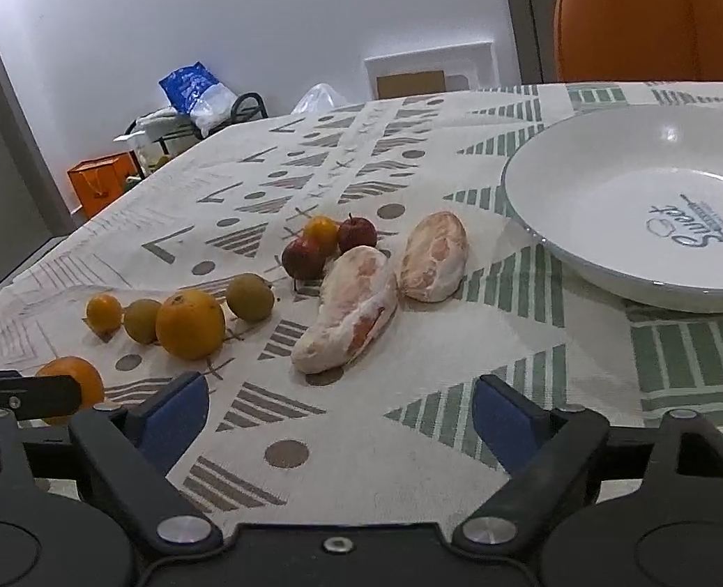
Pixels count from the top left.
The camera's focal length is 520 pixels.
the spot at pixel (x=139, y=89) depth from viewpoint ... 2131 mm.
the spot at pixel (x=95, y=3) camera range ... 1895 mm.
the spot at pixel (x=449, y=277) z-depth ... 263 mm.
depth to the spot at pixel (x=671, y=468) ... 68 mm.
d(the spot at pixel (x=449, y=277), the spot at pixel (x=139, y=89)) ... 2347 mm.
